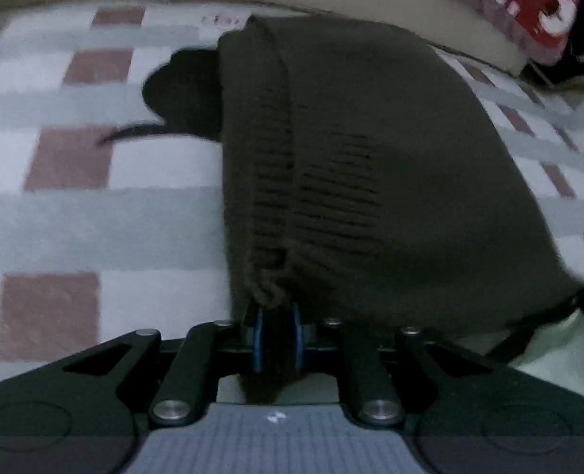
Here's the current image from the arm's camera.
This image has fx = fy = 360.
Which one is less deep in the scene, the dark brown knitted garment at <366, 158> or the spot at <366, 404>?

The spot at <366, 404>, I think.

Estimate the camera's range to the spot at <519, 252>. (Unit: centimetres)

Looks like 19.0 centimetres.

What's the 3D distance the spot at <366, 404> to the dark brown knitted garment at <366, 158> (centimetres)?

Somewhere around 15.5 centimetres.

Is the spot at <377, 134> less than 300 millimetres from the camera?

yep

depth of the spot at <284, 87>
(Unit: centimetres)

It's 21.7 centimetres away.

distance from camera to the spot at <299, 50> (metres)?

Looks like 0.234 metres.

